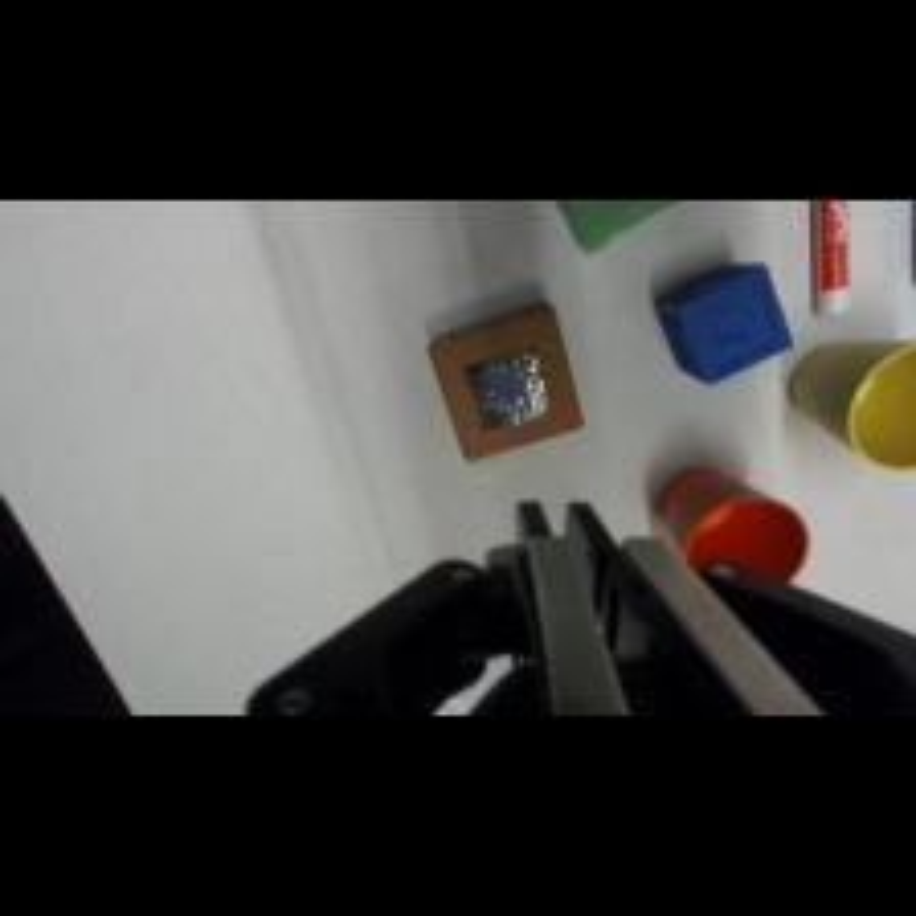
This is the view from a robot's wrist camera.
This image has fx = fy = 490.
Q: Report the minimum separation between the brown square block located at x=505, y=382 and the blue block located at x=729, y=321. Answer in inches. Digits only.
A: 2.7
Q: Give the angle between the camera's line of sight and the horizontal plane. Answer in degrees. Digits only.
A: 72
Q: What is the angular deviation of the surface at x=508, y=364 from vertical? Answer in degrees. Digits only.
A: 88
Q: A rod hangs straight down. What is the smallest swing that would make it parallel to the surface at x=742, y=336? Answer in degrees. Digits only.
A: 89
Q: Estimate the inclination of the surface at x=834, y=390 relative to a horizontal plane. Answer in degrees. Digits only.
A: 82
